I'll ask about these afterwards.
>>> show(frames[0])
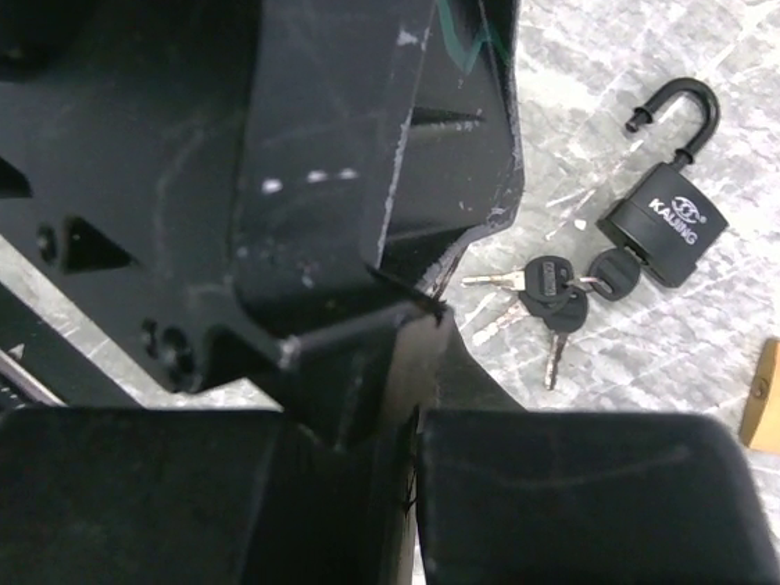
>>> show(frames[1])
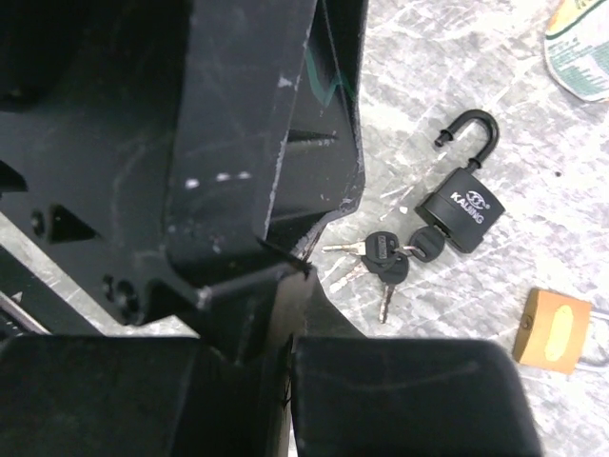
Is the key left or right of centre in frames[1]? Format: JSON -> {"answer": "right"}
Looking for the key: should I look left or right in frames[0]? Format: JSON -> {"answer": "right"}
